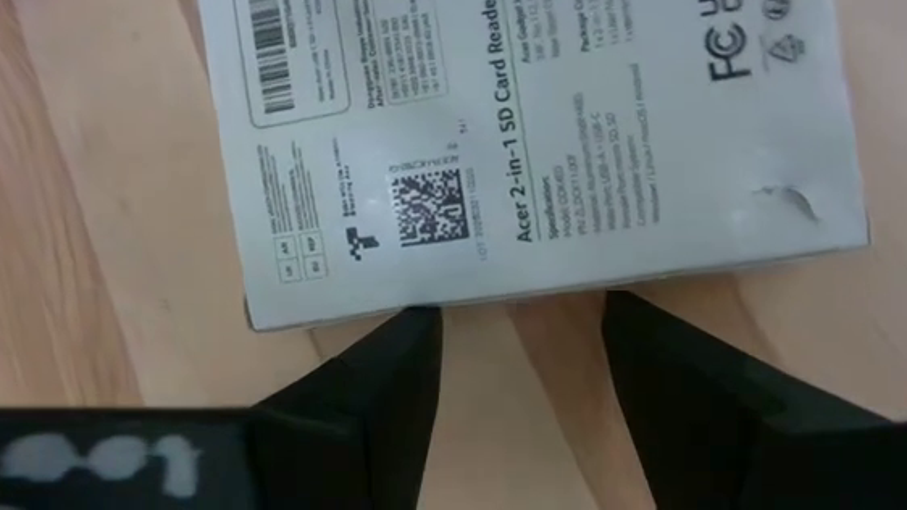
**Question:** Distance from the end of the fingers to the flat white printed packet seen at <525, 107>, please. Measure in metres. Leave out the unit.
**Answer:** 0.044

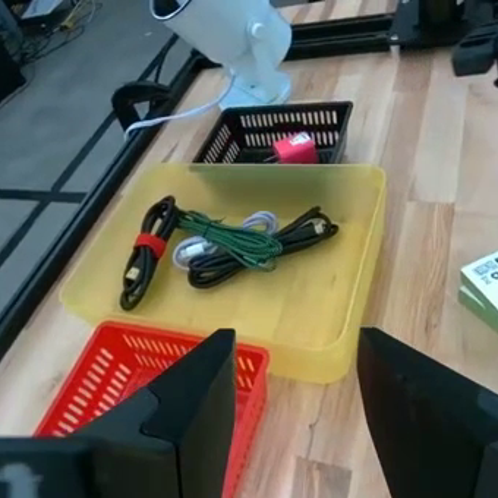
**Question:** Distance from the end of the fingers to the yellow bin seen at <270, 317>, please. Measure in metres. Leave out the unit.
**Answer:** 0.309

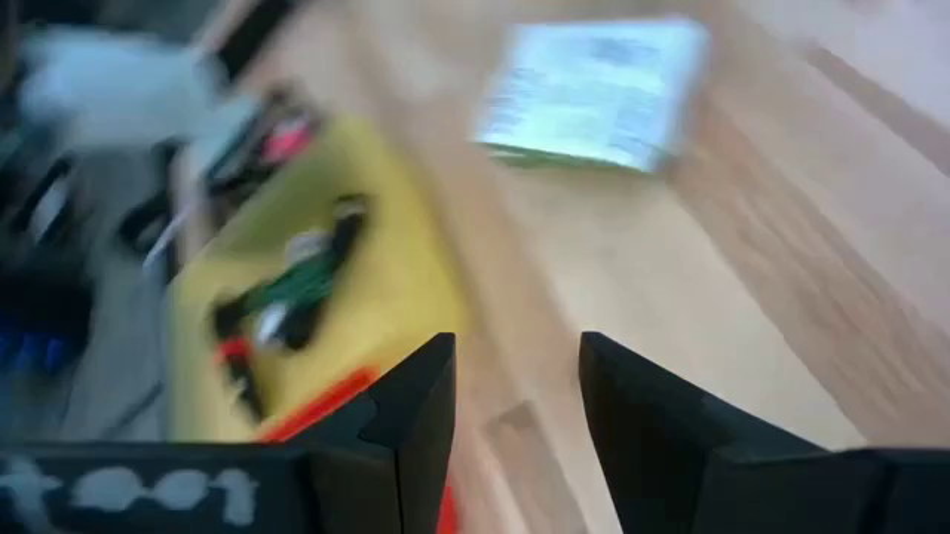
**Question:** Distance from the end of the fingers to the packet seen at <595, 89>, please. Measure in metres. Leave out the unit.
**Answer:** 0.217

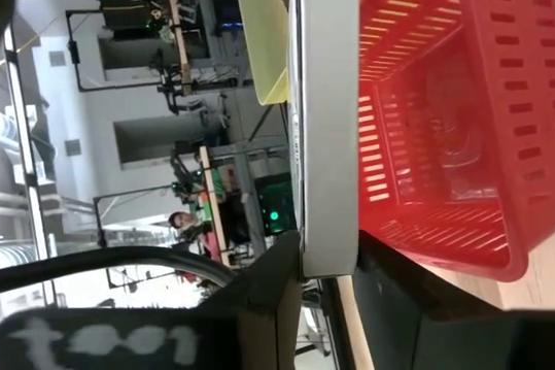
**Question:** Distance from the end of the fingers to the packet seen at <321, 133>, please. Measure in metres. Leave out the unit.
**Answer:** 0.043

